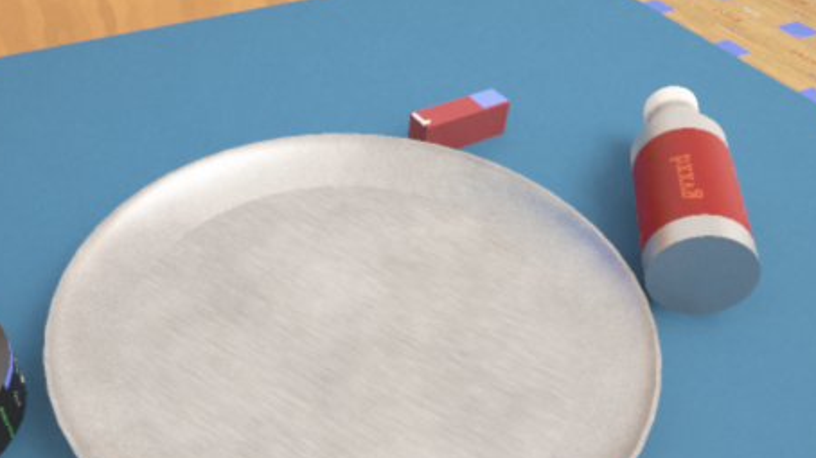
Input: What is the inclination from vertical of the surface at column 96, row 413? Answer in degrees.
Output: 63
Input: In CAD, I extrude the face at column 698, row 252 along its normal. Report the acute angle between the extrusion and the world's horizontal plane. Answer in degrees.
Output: 0
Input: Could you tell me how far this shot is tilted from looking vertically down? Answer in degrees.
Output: 50
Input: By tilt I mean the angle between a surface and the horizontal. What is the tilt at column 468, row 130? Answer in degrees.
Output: 90
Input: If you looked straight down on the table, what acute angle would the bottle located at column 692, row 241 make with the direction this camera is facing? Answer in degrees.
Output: 4
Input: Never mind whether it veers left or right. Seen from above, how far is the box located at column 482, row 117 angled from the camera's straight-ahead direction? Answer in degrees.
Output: 52
